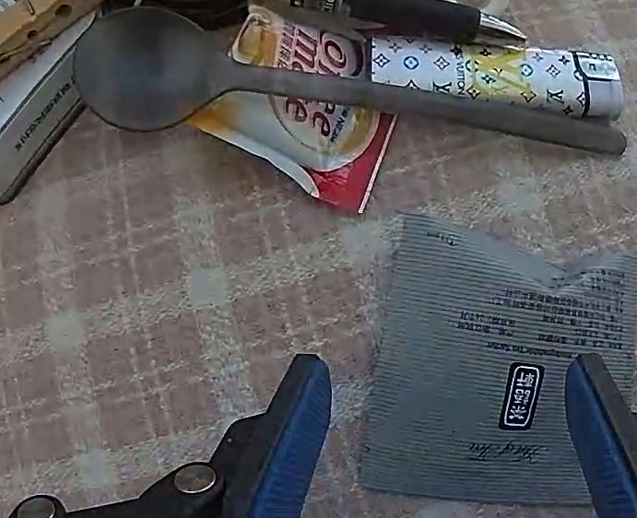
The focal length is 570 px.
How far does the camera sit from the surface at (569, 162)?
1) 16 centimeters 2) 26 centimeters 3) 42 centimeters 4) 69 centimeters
1) 16 centimeters
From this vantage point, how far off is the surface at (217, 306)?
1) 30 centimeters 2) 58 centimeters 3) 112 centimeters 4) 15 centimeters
4) 15 centimeters
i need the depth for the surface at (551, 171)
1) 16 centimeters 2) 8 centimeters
1) 16 centimeters
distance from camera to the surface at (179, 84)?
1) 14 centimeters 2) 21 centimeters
1) 14 centimeters
